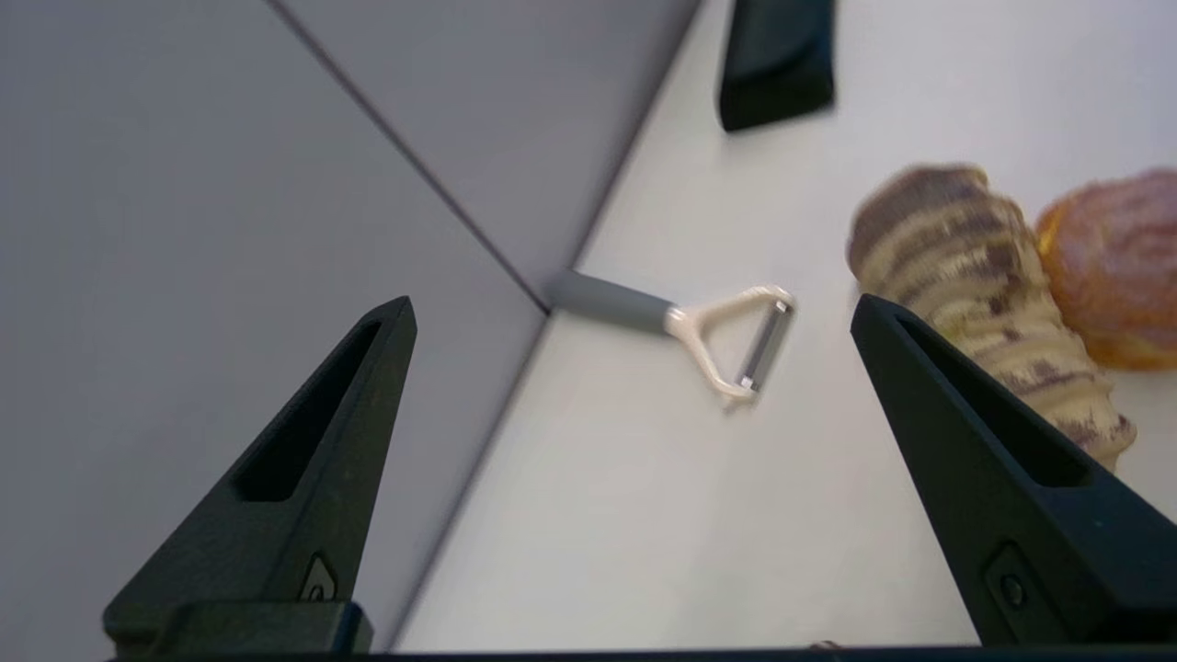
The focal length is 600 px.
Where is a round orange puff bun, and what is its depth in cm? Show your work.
Pixel: (1109, 226)
Opposite edges: (1107, 181), (1107, 367)
Size in the image = 367 − 181 = 186 px
Real size ≈ 7.2 cm
Distance = focal length × real size ÷ size in the image = 600 × 7.2 ÷ 186 = 23.2 cm
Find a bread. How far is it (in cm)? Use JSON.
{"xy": [942, 251], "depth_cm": 23.9}
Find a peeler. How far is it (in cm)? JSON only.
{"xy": [586, 295], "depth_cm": 36.1}
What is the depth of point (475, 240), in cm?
32.5
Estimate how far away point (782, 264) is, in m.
0.332
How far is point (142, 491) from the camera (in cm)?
20.6
